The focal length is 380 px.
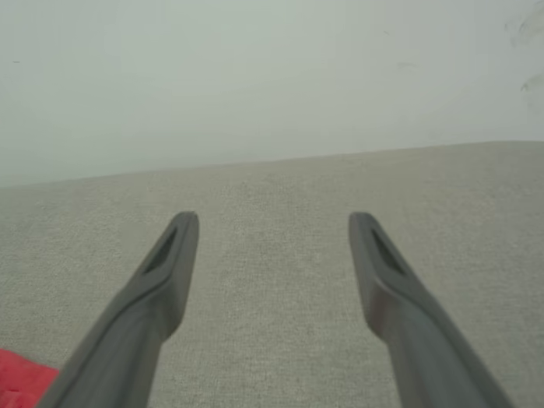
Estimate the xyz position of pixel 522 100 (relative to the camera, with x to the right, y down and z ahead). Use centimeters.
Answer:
(41.2, -17.0, 61.8)

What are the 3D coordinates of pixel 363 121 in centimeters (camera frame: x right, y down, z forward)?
(15.8, -14.4, 66.1)

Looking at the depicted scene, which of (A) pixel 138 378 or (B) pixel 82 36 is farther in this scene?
(B) pixel 82 36

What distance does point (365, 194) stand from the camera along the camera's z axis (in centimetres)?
42.0

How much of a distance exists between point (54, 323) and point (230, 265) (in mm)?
158

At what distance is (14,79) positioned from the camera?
0.67 metres

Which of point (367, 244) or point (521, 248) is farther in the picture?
point (521, 248)

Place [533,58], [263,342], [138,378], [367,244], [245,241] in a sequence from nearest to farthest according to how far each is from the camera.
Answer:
[138,378] < [367,244] < [263,342] < [245,241] < [533,58]

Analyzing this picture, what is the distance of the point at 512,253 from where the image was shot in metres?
0.32

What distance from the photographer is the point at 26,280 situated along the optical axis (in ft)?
1.22

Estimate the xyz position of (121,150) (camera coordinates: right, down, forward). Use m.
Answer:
(-0.289, -0.104, 0.726)

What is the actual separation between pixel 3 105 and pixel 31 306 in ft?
1.74

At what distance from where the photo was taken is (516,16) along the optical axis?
552mm

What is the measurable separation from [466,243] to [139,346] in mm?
334

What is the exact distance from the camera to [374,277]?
84 mm

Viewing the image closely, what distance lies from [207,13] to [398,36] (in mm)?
299

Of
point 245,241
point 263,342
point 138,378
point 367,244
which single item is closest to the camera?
point 138,378

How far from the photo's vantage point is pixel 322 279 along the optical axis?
322 millimetres

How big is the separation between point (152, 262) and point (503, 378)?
250 millimetres

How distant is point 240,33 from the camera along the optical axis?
0.60 meters

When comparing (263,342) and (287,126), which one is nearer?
(263,342)

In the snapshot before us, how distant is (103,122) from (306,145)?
0.38 metres

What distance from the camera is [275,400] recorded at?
24.7 centimetres
